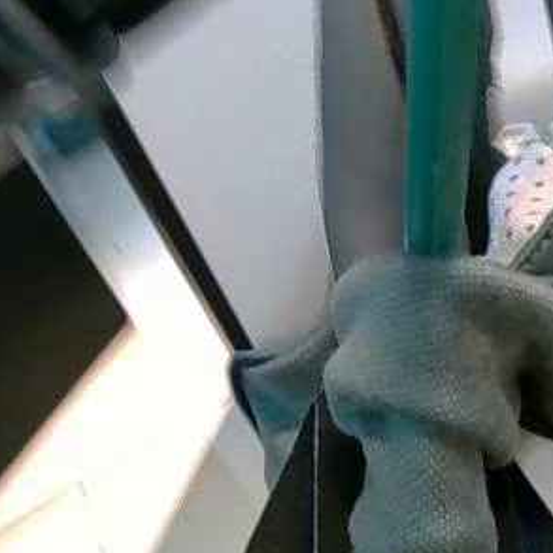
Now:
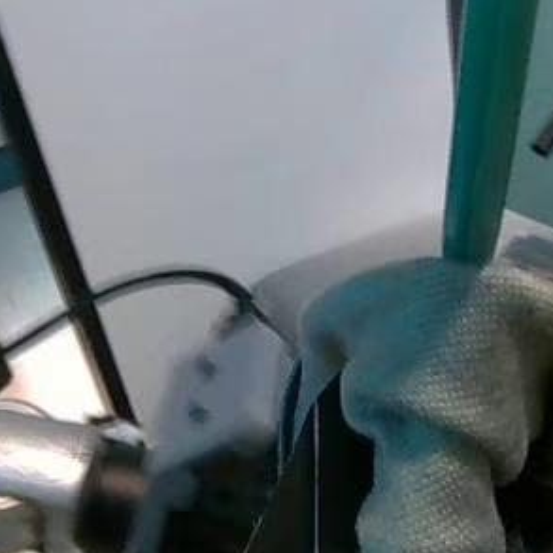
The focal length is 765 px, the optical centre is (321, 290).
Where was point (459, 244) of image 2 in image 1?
on the gripper
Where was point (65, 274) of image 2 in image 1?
[151, 203]
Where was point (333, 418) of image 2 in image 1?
on the gripper
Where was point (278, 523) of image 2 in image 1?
on the gripper
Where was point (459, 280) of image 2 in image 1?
on the gripper
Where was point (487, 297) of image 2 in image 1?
on the gripper
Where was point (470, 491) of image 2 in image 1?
on the gripper
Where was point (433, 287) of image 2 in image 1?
on the gripper
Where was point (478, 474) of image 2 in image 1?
on the gripper
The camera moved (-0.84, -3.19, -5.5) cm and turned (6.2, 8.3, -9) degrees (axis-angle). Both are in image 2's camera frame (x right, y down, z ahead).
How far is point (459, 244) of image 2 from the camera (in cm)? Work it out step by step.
Same point in image 1: it moves with the camera, so can't triangulate
Estimated depth: about 7.8 cm
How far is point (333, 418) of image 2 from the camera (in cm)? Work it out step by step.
Same point in image 1: it moves with the camera, so can't triangulate
Estimated depth: about 7.5 cm
